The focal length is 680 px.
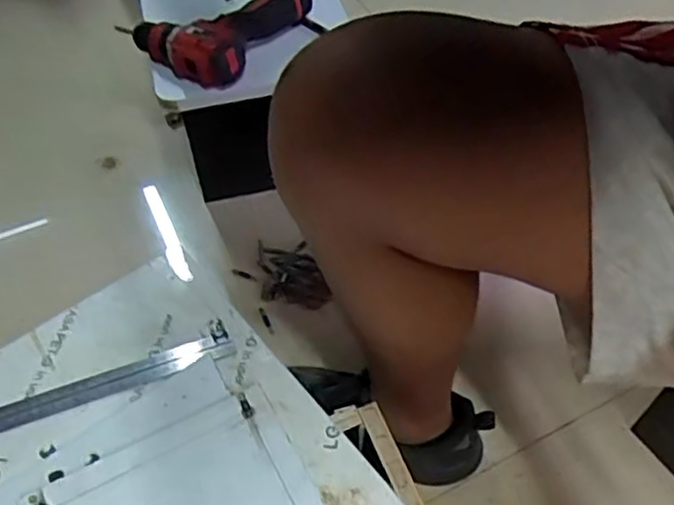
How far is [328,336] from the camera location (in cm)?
88.3

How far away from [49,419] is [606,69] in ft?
1.681

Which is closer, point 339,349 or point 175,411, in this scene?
point 175,411

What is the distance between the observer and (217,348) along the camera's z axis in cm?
63.2

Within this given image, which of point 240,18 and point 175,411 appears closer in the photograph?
point 175,411

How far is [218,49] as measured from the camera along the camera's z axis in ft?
2.457

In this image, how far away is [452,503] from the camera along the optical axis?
0.763 m

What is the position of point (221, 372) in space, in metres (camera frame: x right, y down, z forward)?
(-0.103, 0.108, 0.616)

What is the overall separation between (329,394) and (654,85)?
1.418 feet

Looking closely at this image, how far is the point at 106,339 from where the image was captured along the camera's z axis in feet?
2.109

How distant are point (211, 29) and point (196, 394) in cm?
42.1

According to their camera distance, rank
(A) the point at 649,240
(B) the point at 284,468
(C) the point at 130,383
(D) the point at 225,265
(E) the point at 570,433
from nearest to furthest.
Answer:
(A) the point at 649,240, (B) the point at 284,468, (C) the point at 130,383, (E) the point at 570,433, (D) the point at 225,265

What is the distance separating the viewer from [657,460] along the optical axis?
2.504 ft

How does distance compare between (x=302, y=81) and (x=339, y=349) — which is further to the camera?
(x=339, y=349)

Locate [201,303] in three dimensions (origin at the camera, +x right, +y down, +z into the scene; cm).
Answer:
(-13.1, 5.0, 66.2)

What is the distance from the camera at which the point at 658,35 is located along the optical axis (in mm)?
414

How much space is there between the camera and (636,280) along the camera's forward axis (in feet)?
1.303

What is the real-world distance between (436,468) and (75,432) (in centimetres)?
37.1

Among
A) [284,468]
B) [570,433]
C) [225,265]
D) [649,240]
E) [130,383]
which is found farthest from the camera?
[225,265]

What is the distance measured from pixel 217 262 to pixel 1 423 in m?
0.392

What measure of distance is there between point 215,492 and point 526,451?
0.414 metres

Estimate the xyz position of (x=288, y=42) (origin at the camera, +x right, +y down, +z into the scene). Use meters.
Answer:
(-0.061, -0.266, 0.858)

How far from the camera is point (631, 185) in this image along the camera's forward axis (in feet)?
1.212
